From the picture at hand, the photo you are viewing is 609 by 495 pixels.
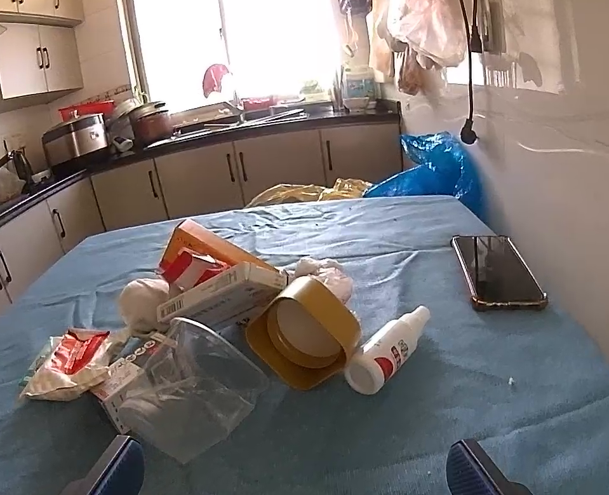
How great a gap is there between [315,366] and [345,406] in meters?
0.040

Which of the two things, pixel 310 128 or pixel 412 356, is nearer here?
pixel 412 356

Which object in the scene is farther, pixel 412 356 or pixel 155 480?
pixel 412 356

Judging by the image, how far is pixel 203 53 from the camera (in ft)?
6.664

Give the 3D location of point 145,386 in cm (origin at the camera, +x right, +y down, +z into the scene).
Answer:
(-10.2, 8.5, 22.0)

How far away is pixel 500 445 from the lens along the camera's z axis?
19.4cm

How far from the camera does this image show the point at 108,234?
27.24 inches

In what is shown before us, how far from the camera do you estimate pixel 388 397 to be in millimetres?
248

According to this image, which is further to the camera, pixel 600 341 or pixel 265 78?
pixel 265 78

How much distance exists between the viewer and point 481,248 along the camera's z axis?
438mm

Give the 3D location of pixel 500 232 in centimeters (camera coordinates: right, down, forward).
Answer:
(39.6, -4.5, 72.4)

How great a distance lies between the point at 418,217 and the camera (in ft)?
1.886

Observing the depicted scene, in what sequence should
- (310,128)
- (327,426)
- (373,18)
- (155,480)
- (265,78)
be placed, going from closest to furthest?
(155,480), (327,426), (373,18), (310,128), (265,78)

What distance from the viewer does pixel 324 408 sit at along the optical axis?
0.805 ft

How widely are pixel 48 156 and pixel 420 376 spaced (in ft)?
6.579

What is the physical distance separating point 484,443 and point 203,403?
0.583ft

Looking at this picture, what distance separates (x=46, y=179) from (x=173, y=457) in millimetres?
1852

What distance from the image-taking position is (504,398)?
9.09 inches

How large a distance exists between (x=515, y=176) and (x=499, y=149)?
8.1 cm

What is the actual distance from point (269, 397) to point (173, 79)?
7.453ft

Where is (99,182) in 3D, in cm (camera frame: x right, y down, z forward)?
(-97.0, -35.3, 168.2)

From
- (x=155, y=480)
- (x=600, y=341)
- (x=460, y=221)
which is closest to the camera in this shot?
(x=155, y=480)

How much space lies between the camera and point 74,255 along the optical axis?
2.013 ft
